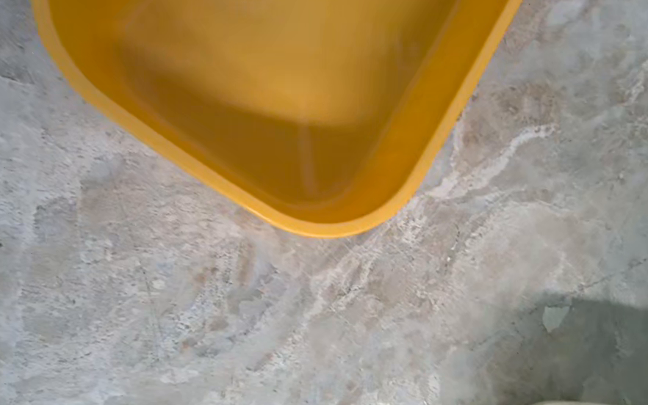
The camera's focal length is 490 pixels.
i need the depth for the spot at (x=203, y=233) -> 26.2 centimetres
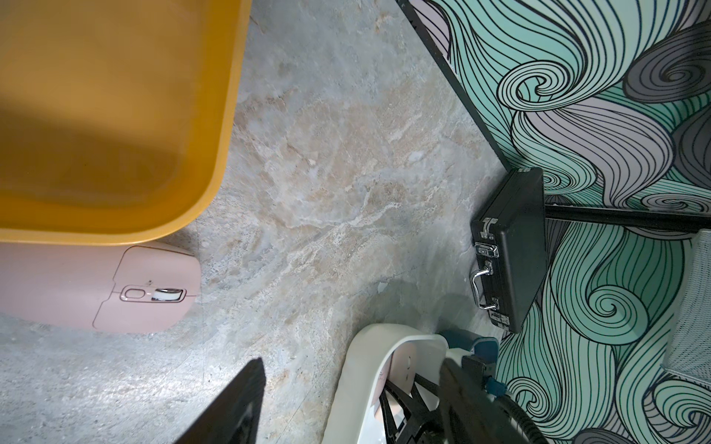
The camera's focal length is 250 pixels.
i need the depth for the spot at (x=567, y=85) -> 37.7 centimetres
